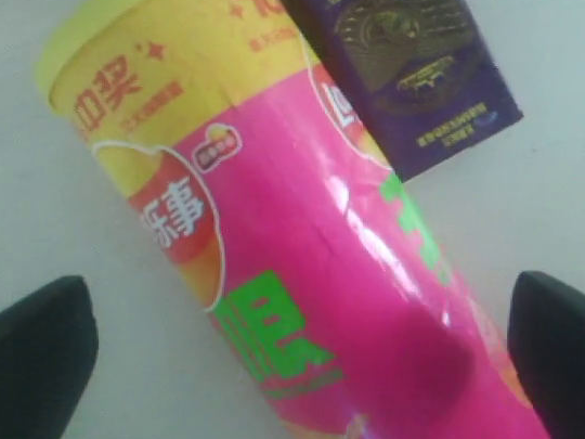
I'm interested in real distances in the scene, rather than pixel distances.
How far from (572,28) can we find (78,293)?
0.637ft

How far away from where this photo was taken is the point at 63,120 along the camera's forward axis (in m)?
0.179

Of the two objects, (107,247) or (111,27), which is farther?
(107,247)

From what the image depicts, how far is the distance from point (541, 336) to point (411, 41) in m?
0.097

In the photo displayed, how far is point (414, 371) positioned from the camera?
0.114 metres

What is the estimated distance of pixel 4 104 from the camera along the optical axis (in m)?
0.178

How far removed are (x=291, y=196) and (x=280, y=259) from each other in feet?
0.045

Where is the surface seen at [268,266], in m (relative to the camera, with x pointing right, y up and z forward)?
(-0.005, -0.010, 0.115)

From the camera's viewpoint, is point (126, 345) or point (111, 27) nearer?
point (111, 27)

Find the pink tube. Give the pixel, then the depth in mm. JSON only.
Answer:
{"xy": [317, 289], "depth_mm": 114}

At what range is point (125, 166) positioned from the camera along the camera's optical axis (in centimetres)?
12.3

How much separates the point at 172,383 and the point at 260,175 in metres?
0.097

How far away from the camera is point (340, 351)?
0.115m

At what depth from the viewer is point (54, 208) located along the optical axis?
178mm

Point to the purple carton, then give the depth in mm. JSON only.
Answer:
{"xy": [405, 63], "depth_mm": 160}

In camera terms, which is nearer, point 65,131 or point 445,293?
point 445,293

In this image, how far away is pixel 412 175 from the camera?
159 millimetres

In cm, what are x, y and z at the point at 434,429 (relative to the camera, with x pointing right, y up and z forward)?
(3.0, -4.4, 11.3)

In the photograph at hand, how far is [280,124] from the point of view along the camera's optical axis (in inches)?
4.58
